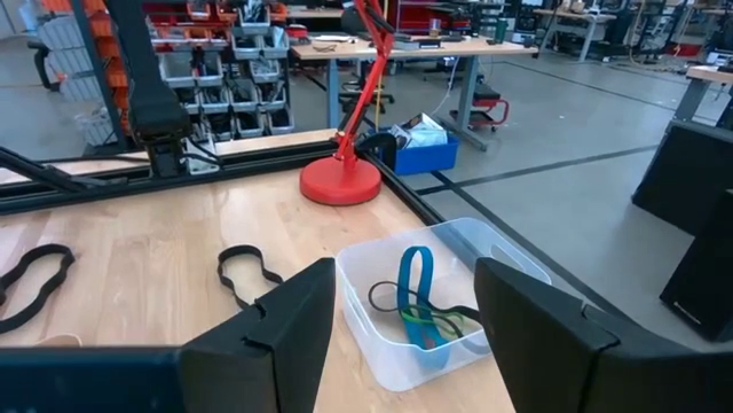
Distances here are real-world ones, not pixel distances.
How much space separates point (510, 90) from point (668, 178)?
2.667 meters

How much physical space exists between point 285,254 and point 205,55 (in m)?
1.903

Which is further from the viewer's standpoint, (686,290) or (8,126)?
(8,126)

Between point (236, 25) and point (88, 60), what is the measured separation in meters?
1.005

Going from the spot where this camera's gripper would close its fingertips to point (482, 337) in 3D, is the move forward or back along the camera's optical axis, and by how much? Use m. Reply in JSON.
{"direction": "forward", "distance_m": 0.251}

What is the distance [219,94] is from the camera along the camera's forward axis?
2.137 m

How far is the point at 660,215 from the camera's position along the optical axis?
217.2 centimetres

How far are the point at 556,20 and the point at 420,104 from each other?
3.673 metres

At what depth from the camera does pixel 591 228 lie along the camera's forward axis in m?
2.055

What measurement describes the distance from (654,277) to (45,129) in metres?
4.133

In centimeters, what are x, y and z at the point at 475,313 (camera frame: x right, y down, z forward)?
(12.1, 11.8, 41.4)

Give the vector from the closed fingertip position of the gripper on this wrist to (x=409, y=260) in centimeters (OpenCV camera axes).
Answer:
(3.8, 4.3, 32.7)

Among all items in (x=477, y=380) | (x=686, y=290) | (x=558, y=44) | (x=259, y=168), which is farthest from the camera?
(x=558, y=44)

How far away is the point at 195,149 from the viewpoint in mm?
694

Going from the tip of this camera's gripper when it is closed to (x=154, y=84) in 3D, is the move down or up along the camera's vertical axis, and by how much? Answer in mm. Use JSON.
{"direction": "up", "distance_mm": 213}

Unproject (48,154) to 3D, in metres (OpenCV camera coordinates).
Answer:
(-2.179, -0.368, 2.494)

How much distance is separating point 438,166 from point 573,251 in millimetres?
1033

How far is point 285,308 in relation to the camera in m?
0.072

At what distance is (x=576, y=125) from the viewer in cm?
348.3

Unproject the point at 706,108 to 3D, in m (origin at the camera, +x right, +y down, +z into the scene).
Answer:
(2.126, -0.628, 2.304)

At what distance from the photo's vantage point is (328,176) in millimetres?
655

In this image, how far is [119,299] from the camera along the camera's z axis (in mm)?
429

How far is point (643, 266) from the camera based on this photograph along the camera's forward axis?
5.880ft

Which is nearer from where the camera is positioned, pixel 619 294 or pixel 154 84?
pixel 154 84

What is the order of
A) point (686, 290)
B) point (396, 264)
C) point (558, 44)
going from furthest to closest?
point (558, 44) → point (686, 290) → point (396, 264)

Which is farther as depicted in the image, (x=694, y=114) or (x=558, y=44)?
(x=558, y=44)

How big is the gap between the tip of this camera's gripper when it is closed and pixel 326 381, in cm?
29.3
